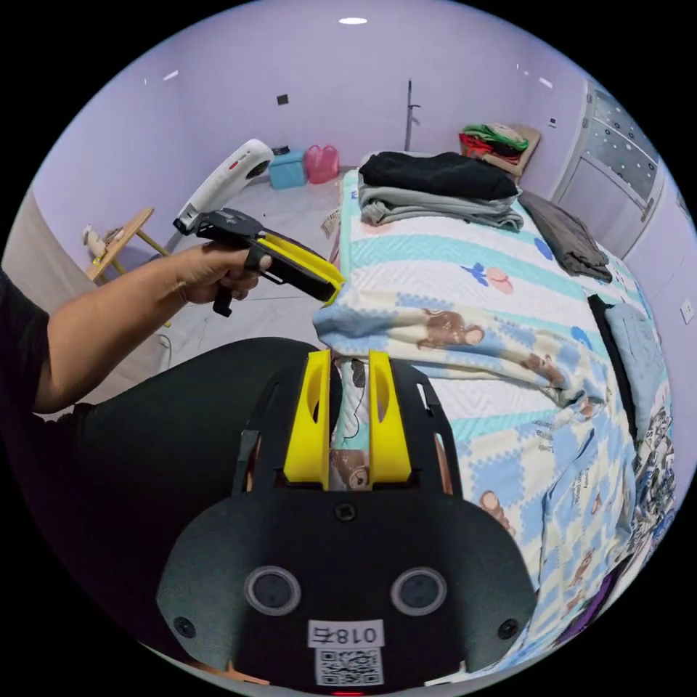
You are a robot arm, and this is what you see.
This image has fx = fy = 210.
is the camera less than 4.1 in away from the spot at pixel (x=278, y=416)
Answer yes or no. Answer: yes
Please compute the straight-line distance between the spot at pixel (x=474, y=281) and the spot at pixel (x=385, y=254). Answer: 5.1 in
Less than 4 in between the lens and the spot at pixel (x=474, y=281)? Answer yes or no. Answer: no
Depth estimate for the spot at pixel (x=389, y=220), please. Answer: 11.5 in
Which is at a greater distance from the camera, the spot at pixel (x=348, y=265) or the spot at pixel (x=397, y=403)? Answer: the spot at pixel (x=348, y=265)
Checking: how far is the spot at pixel (x=385, y=254) from my camera right now? Answer: 10.5 in
